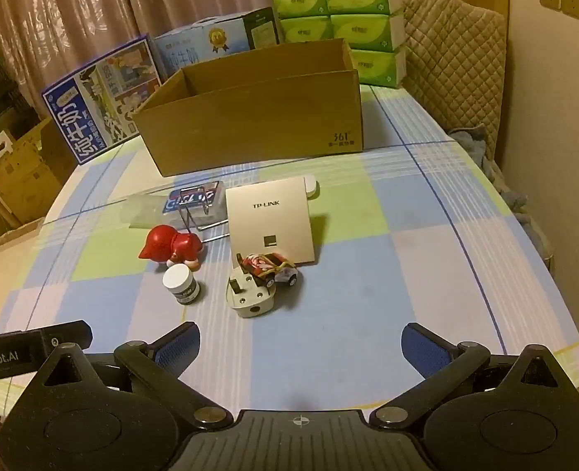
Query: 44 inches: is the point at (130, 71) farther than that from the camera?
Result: no
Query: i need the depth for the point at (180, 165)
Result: 18.5 inches
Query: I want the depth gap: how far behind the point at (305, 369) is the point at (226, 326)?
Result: 1.6 inches
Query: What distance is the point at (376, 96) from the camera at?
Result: 22.1 inches
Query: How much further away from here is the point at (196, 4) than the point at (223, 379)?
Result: 37.3 inches
